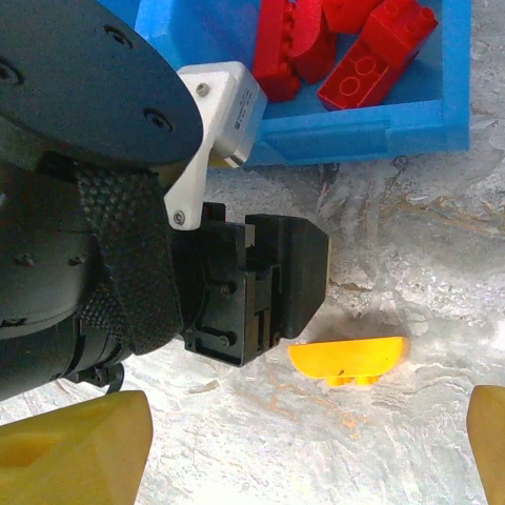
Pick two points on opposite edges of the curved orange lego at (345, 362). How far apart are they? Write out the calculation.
True size ≈ 6.6 cm
Edges: (295, 367), (407, 358)
Size in the image = √((407 − 295)² + (367 − 358)²) = 112 px
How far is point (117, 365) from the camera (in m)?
0.162
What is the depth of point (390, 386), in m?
0.237
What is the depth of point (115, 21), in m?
0.095
